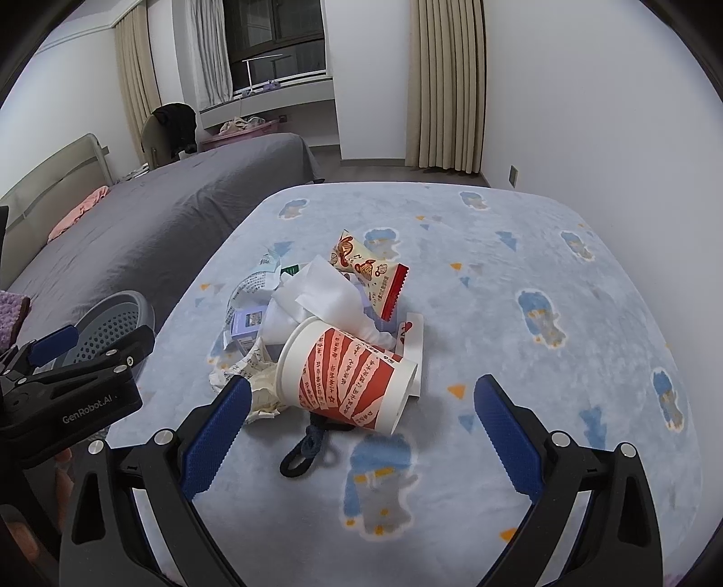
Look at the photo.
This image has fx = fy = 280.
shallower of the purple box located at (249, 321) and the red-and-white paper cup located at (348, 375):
red-and-white paper cup
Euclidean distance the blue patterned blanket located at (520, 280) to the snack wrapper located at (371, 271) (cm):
21
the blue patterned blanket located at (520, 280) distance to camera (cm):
31
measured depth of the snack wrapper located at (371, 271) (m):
0.22
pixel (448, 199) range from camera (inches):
19
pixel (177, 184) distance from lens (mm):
745
